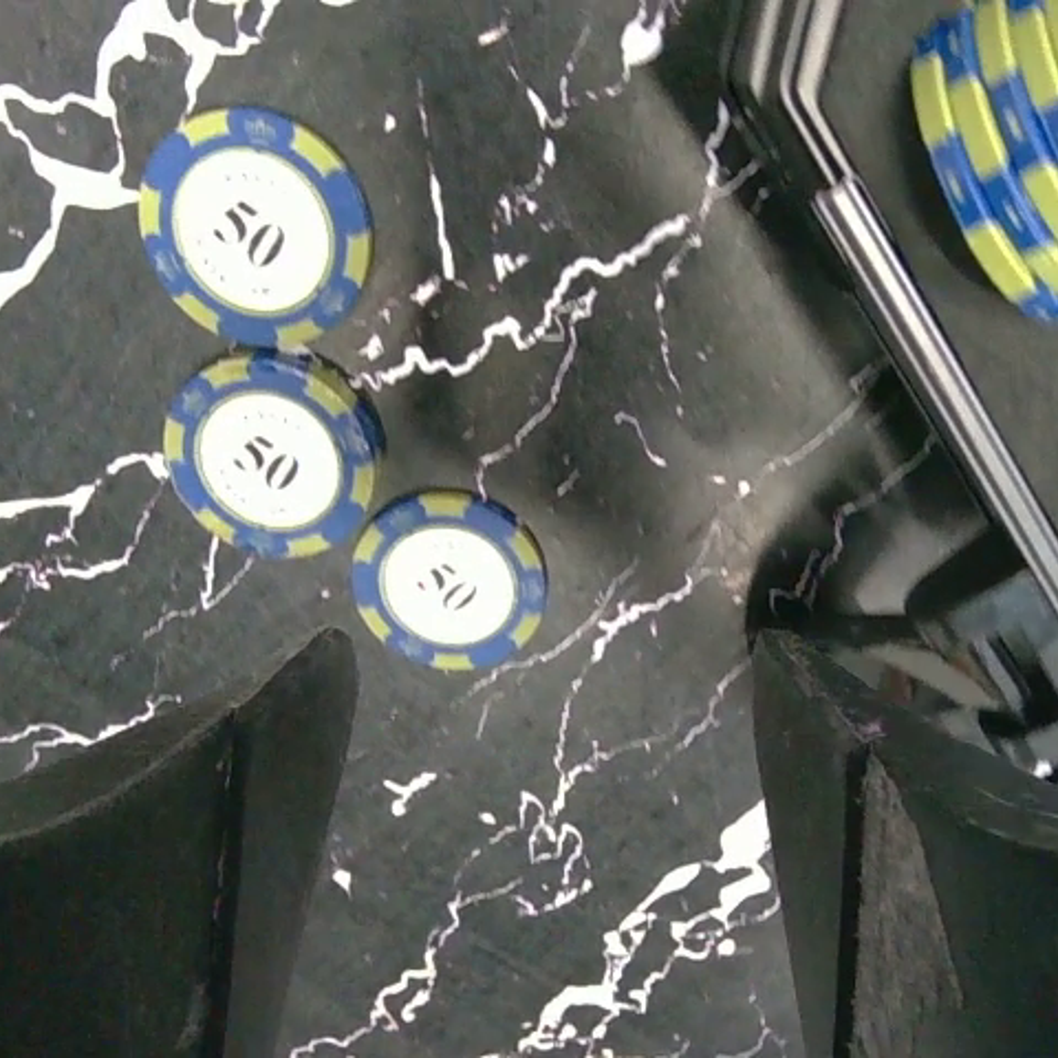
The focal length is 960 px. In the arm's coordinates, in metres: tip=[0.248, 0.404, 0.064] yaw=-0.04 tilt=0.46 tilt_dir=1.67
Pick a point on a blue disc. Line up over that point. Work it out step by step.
Blue disc: at (274, 430)
Spot straight below the gripper: (569, 532)
Error right in the image ≈ -0.054 m
Error up in the image ≈ 0.023 m
Image right, in the arm's axes = (cos(yaw), sin(yaw)) = (cos(-0.04), sin(-0.04)) = (0.999, -0.040)
Image up, in the arm's axes = (-sin(yaw), cos(yaw)) = (0.040, 0.999)
Move = error right × image right + error up × image up = -0.054 × (0.999, -0.040) + 0.023 × (0.040, 0.999) = (-0.053, 0.025) m
Target = tip + move = (0.248, 0.404) + (-0.053, 0.025) = (0.195, 0.429) m
Length of the move = √((-0.053)² + 0.025²) = 0.059 m
Lined up already (within 0.02 m)? 0.059 ≥ 0.02, so no
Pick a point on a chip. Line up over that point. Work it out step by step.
Chip: at (254, 208)
Spot straight below the gripper: (569, 532)
Error right in the image ≈ -0.053 m
Error up in the image ≈ 0.062 m
Image right, in the arm's axes = (cos(yaw), sin(yaw)) = (cos(-0.04), sin(-0.04)) = (0.999, -0.040)
Image up, in the arm's axes = (-sin(yaw), cos(yaw)) = (0.040, 0.999)
Move = error right × image right + error up × image up = -0.053 × (0.999, -0.040) + 0.062 × (0.040, 0.999) = (-0.050, 0.064) m
Target = tip + move = (0.248, 0.404) + (-0.050, 0.064) = (0.198, 0.468) m
Length of the move = √((-0.050)² + 0.064²) = 0.081 m
Lined up already (within 0.02 m)? 0.081 ≥ 0.02, so no
